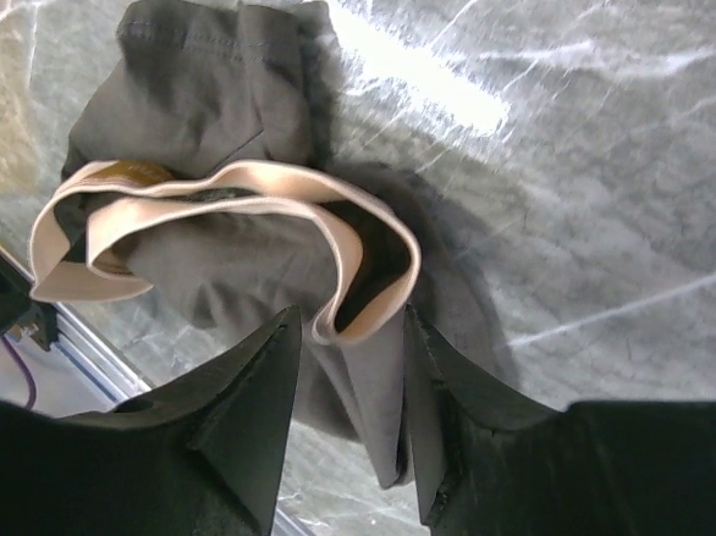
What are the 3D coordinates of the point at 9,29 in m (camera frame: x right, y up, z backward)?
(-0.196, 0.134, -0.269)

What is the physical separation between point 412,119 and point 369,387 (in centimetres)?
10.5

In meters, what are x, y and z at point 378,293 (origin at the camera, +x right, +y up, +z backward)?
(0.007, -0.009, -0.172)

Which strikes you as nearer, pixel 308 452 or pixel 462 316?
pixel 462 316

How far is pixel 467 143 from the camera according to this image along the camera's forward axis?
0.156 m

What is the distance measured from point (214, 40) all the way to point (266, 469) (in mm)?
154

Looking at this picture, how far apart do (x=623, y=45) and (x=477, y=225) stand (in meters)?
0.069

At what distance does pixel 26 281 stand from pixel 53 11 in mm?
281

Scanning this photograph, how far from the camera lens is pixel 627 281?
0.487 ft

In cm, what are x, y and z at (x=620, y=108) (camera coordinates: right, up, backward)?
(7.2, 4.4, -12.8)

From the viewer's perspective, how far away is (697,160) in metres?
0.124

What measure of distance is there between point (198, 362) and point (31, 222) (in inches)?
7.14

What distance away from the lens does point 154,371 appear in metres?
0.374

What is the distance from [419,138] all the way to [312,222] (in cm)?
4.8

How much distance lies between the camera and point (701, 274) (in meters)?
0.136

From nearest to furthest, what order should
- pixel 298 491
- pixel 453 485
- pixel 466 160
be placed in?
1. pixel 453 485
2. pixel 466 160
3. pixel 298 491

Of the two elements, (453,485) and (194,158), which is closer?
(453,485)

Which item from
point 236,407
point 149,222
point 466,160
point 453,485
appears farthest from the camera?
point 149,222

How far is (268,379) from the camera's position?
0.102 m

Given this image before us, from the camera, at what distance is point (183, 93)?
0.187m

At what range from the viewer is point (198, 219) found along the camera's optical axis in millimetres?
193

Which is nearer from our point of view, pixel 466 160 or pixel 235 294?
pixel 466 160

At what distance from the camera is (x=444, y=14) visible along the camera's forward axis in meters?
0.142
